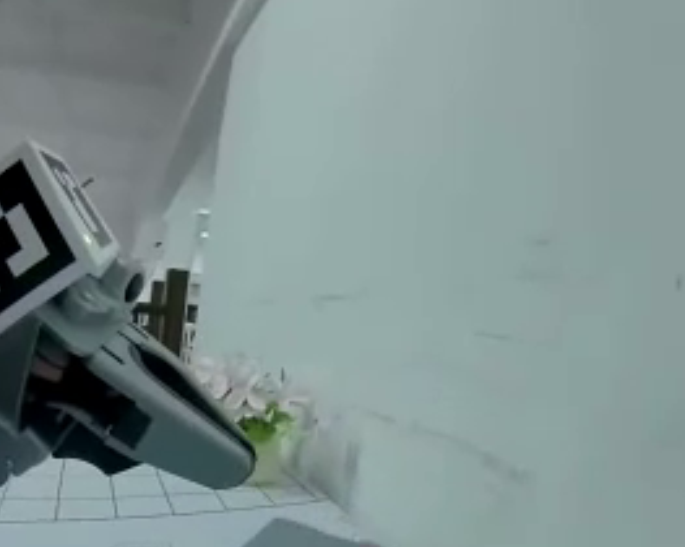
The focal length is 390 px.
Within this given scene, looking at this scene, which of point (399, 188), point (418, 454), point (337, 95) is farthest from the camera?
point (337, 95)

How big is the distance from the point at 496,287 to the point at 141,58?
4395mm

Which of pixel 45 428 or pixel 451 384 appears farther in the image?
pixel 451 384

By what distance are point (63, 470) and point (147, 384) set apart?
432mm

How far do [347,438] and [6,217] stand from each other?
508 millimetres

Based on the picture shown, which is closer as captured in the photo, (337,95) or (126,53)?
(337,95)

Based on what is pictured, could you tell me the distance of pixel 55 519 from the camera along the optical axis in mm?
285

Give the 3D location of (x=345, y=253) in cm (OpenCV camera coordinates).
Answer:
(0.5, -3.2, 66.0)

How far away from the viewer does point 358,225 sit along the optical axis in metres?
0.643

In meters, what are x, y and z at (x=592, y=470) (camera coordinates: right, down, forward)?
(0.204, 0.137, 0.270)

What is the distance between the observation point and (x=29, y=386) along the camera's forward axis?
133mm

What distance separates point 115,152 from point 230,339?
4110mm

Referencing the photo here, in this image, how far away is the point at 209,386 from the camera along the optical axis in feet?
1.593

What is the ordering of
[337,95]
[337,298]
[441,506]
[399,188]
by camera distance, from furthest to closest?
[337,95] → [337,298] → [399,188] → [441,506]

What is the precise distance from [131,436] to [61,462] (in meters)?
0.452

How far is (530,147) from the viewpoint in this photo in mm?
406

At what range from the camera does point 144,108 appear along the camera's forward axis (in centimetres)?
406.6

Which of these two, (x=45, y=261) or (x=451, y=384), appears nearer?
(x=45, y=261)

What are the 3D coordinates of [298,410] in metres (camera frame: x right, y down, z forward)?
(-0.054, 0.178, 0.495)

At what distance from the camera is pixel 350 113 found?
2.403 ft

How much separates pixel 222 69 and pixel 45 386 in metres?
2.070

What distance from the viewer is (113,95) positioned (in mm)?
3862

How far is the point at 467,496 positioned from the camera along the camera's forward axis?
0.349 m
